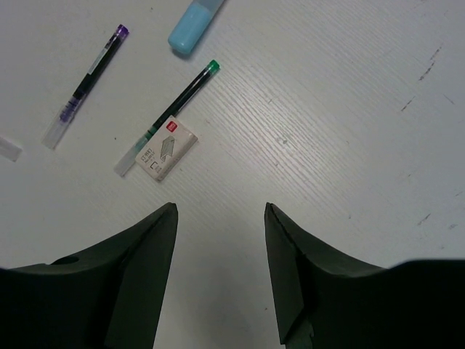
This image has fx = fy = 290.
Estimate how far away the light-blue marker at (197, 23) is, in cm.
25.7
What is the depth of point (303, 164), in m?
0.265
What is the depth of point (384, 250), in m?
0.257
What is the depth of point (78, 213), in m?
0.283
